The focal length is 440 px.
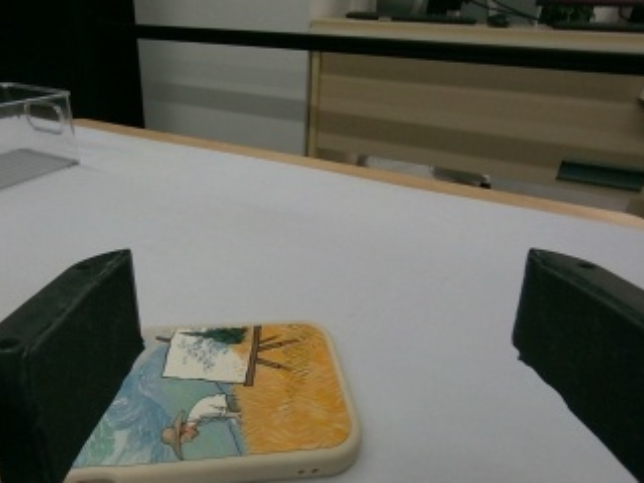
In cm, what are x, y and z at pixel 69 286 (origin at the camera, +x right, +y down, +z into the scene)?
(-4.7, 0.8, 7.7)

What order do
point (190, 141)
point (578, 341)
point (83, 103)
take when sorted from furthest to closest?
point (83, 103) → point (190, 141) → point (578, 341)

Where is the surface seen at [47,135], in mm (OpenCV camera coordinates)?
(-271, -104, 410)

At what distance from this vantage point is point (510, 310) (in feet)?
0.876

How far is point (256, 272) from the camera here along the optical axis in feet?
0.932

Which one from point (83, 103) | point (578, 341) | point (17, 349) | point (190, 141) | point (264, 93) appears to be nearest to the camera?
point (17, 349)

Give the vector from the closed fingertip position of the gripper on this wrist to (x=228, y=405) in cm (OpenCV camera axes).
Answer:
(-3.8, 6.0, 6.1)

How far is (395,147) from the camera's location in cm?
151.7

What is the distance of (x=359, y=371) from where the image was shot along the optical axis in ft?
0.702

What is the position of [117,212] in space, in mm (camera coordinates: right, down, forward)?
(-168, -24, 347)

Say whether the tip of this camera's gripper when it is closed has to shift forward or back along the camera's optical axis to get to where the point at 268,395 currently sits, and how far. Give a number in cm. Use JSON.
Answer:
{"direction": "forward", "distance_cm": 6.7}

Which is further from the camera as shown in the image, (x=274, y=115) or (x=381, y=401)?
(x=274, y=115)

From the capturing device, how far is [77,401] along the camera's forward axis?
2.77 inches

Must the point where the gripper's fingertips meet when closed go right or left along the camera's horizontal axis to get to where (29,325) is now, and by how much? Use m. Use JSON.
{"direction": "left", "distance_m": 0.045}

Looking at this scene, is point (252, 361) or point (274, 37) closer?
point (252, 361)

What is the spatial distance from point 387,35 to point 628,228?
114.7cm

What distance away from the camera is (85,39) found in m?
1.312

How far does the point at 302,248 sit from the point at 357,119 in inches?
50.35

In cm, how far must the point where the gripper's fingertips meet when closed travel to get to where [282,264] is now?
18.4

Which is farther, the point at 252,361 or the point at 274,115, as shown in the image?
the point at 274,115

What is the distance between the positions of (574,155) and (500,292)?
1244 mm

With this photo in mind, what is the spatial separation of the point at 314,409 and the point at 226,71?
160.9 centimetres

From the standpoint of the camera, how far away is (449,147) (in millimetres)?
1447

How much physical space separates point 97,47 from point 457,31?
1123 mm

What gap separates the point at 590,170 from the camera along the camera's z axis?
52.26 inches

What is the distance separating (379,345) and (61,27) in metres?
1.456

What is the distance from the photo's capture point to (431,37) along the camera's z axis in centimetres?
131.4
